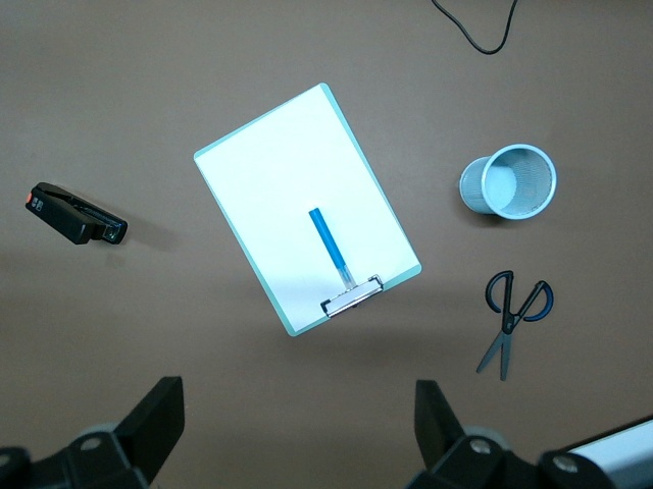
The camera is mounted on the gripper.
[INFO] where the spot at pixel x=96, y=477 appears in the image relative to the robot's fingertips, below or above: below
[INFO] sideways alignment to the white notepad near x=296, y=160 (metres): left: 0.03
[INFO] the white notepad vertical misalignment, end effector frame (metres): up: 0.14
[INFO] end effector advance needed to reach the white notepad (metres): 0.43
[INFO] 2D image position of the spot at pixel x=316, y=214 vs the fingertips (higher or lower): higher
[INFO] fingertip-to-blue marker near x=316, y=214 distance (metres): 0.42
